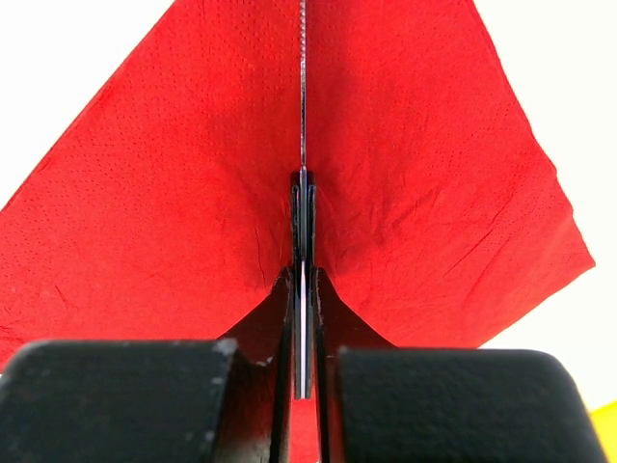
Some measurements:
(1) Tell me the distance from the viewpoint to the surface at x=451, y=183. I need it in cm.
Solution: 14.1 cm, roughly.
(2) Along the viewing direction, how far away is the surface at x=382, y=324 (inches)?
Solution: Depth: 6.9 in.
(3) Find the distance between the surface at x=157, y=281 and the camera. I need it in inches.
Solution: It's 5.6 in away.
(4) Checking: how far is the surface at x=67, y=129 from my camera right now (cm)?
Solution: Estimated at 10.9 cm.
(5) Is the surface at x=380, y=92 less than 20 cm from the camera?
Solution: Yes
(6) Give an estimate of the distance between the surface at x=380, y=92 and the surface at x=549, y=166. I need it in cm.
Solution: My estimate is 7.7 cm.
